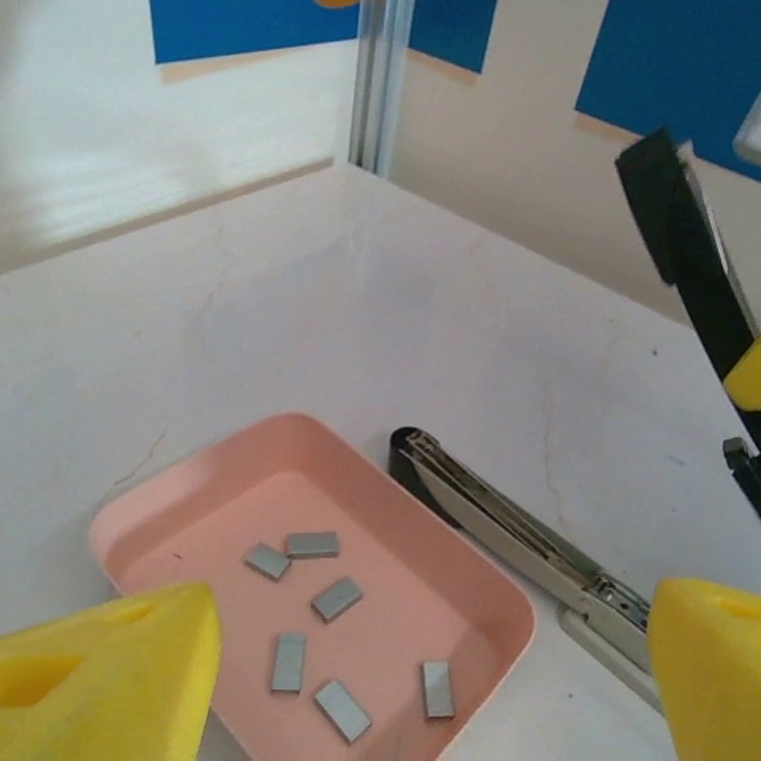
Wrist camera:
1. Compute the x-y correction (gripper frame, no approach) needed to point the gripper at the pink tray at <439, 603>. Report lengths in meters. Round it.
Right by 0.01 meters, then down by 0.17 meters.
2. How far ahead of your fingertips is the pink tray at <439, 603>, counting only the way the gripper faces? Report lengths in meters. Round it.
0.17 meters.
